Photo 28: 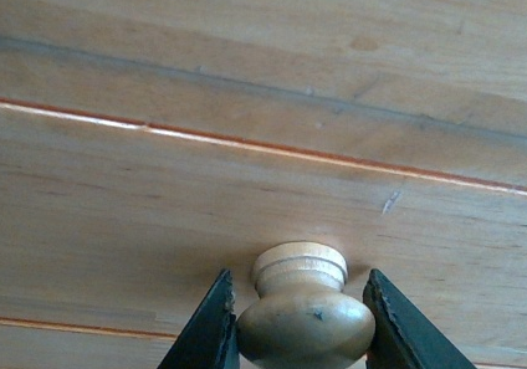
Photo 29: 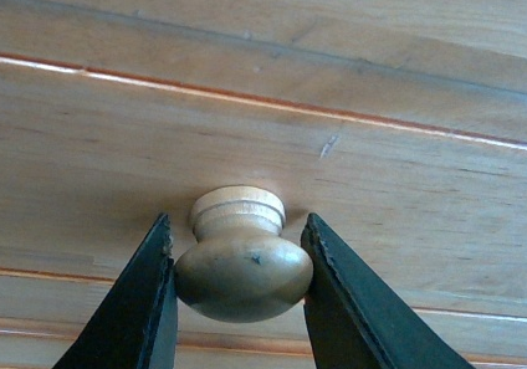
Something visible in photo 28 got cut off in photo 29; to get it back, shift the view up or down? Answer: Up.
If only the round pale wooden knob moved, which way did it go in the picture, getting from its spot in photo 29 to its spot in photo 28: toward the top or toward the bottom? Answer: Toward the bottom.
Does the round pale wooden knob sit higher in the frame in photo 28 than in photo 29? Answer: No.
